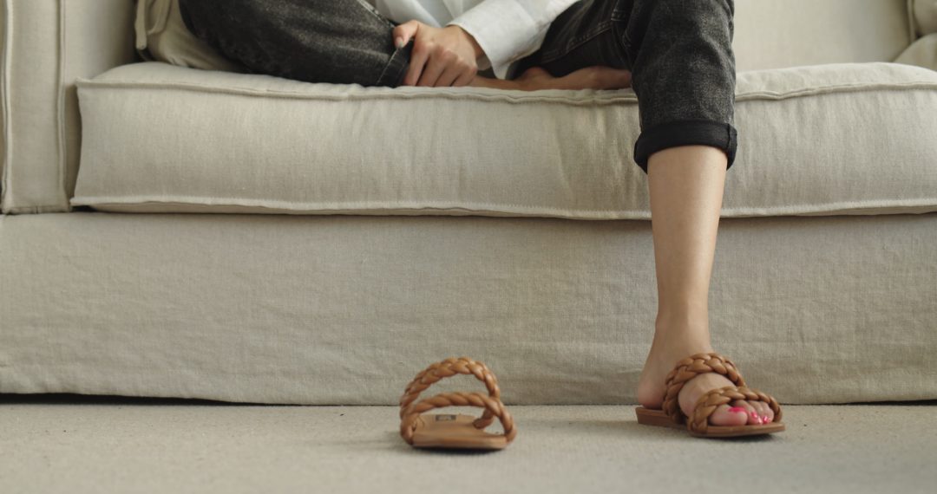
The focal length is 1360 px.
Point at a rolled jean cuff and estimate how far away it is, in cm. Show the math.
Location: (686, 139)
Opposite edges: (634, 143), (737, 133)
Span in the image = sqrt((737 - 634)^2 + (143 - 133)^2) = 103 px
True span: about 13.2 cm
Distance = focal length * true span / span in the image = 1360 * 13.2 / 103 = 174.3 cm
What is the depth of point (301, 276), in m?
1.932
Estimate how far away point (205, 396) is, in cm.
193.3
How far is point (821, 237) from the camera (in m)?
1.926
